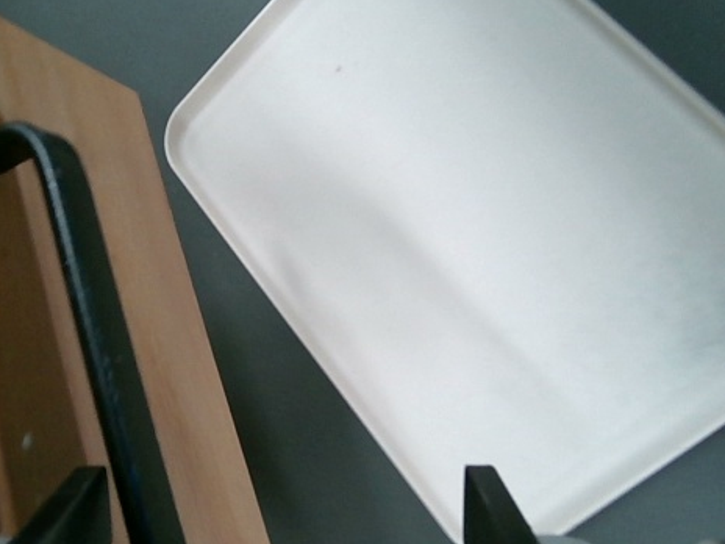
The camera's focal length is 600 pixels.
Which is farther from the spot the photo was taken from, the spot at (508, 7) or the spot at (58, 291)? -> the spot at (508, 7)
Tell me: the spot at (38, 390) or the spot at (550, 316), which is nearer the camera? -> the spot at (38, 390)
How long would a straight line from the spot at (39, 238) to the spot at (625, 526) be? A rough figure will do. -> 0.34m
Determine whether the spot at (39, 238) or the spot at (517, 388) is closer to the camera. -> the spot at (39, 238)
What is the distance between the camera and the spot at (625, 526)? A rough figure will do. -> 0.35m
